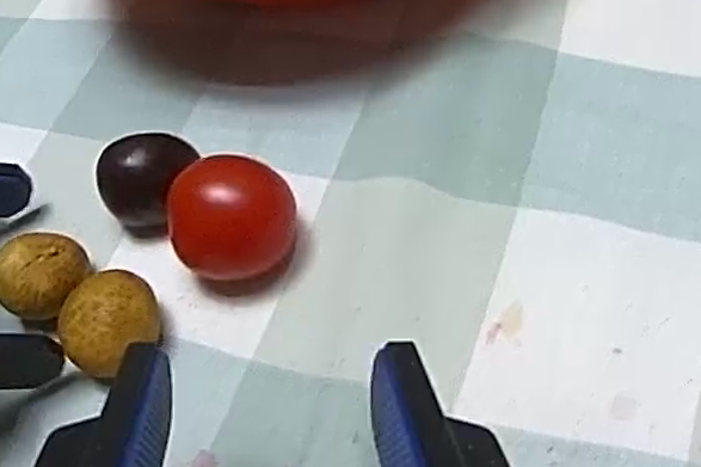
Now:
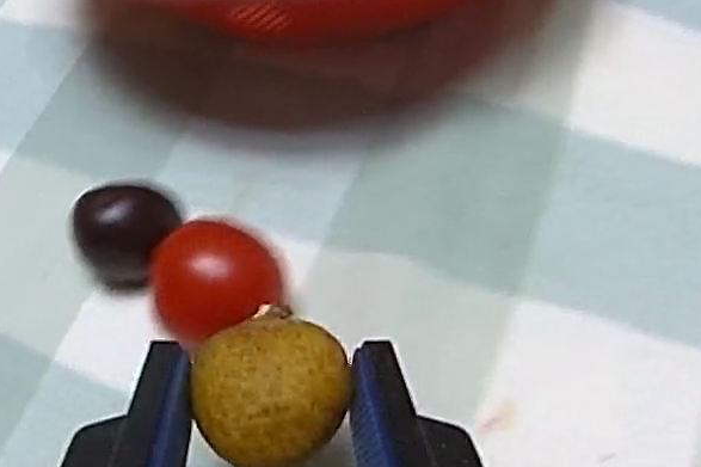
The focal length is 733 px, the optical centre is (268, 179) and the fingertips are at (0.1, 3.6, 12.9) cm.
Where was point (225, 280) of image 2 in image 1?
[236, 205]
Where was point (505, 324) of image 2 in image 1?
[508, 234]
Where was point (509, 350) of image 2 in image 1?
[512, 257]
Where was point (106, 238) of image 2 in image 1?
[128, 185]
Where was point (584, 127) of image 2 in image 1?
[576, 52]
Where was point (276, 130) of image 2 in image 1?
[285, 85]
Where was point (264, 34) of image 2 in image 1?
out of view
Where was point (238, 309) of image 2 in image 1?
[248, 229]
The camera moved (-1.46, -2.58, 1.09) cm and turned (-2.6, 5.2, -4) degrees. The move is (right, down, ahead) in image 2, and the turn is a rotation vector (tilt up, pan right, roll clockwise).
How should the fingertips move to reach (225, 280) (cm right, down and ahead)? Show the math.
Same point in image 1: (236, 205)
Lens distortion: small
With the camera's turn undone = (236, 205) rotated by (2.6, -5.2, 4) degrees = (168, 167)
Parallax in y = 167 - 280 = -113 px
Pixels from centre = 167 - 179 = -12 px
Depth = (focal length × move down - pixels from centre × move ahead) / parallax = (733 × (-2.58) - (-12) × 1.09) / (-113) = (-1891.14 - (-13.08)) / (-113) = -1878.06 / (-113) = 16.6 cm
Right of the camera = (x - centre x) × depth / focal length = (225 - 268) × 16.6 / 733 = -1.0 cm
Down from the camera = (y - centre y) × depth / focal length = (280 - 179) × 16.6 / 733 = 2.3 cm
From the fingertips = (right, down, depth) - fingertips = (-1.0, 2.3, 16.6) - (0.1, 3.6, 12.9) = (-1.1, -1.3, 3.7) cm
Between the fingers? no
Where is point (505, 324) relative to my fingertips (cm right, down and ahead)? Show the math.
Same point in image 1: (508, 234)
Lens distortion: noticeable, but triangulation still works here
With the camera's turn undone = (508, 234) rotated by (2.6, -5.2, 4) degrees = (433, 214)
Parallax in y = 214 - 324 = -110 px
Pixels from centre = 214 - 179 = 35 px
Depth = (focal length × move down - pixels from centre × move ahead) / parallax = (733 × (-2.58) - 35 × 1.09) / (-110) = (-1891.14 - 38.15) / (-110) = -1929.29 / (-110) = 17.5 cm
Right of the camera ≈ 6.0 cm
Down from the camera ≈ 3.6 cm
From the fingertips = (right, down, depth) - fingertips = (6.0, 3.6, 17.5) - (0.1, 3.6, 12.9) = (5.9, 0.0, 4.6) cm
Between the fingers? no
